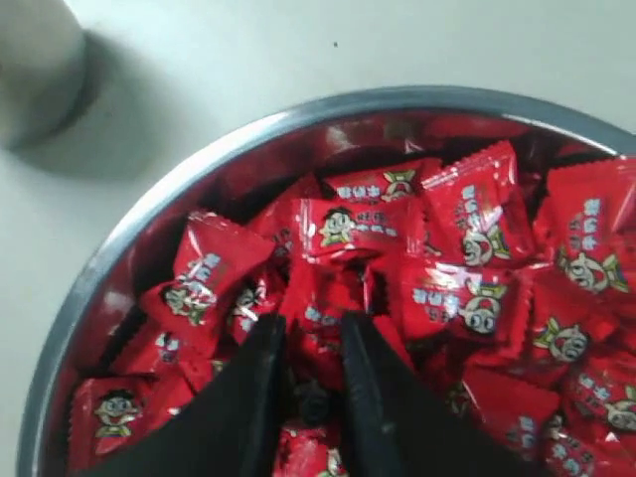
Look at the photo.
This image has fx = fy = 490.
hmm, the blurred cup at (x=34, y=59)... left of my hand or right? My answer: left.
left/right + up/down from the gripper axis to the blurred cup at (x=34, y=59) You'd move 3.6 inches left and 2.5 inches up.
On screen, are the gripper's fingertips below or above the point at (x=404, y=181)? The gripper's fingertips appear below the point at (x=404, y=181) in the camera image.
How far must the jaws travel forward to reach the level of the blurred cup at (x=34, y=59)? 2.8 inches ahead.
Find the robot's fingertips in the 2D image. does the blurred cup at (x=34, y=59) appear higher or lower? The blurred cup at (x=34, y=59) is higher in the 2D image.
